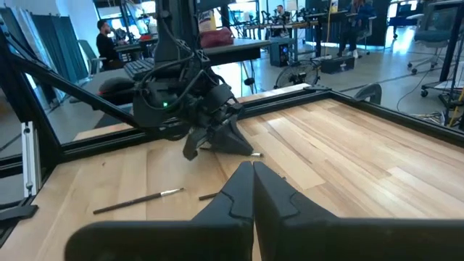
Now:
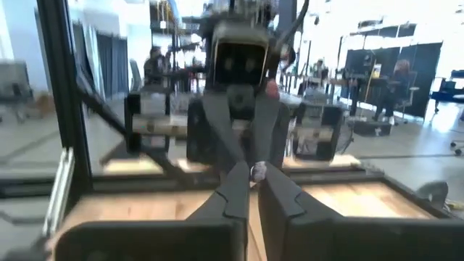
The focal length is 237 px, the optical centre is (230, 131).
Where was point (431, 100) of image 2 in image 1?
[389, 27]
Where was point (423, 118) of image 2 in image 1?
[383, 46]
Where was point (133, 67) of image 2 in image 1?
[85, 46]
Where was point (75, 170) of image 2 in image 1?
[39, 138]
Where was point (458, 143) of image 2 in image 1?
[414, 63]
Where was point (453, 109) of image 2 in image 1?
[409, 32]
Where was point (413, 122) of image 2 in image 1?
[375, 51]
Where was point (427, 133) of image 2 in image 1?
[388, 60]
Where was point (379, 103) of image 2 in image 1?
[341, 38]
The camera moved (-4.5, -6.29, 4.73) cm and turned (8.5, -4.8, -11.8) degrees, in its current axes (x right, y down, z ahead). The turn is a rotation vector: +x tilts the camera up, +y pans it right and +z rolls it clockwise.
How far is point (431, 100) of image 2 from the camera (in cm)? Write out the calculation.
Match in image 1: (389, 27)
Lens distortion: small
Corrected for the turn = (389, 27) rotated by (-8.5, 4.8, 11.8) degrees = (427, 98)
Parallax in x = 427 − 431 = -4 px, too small to triangulate
Estimated depth ≈ 429.6 cm
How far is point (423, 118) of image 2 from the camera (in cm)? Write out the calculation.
Match in image 1: (383, 46)
Lens distortion: small
Corrected for the turn = (383, 46) rotated by (-8.5, 4.8, 11.8) degrees = (418, 115)
Parallax in x = 418 − 423 = -5 px, too small to triangulate
Estimated depth ≈ 437.5 cm
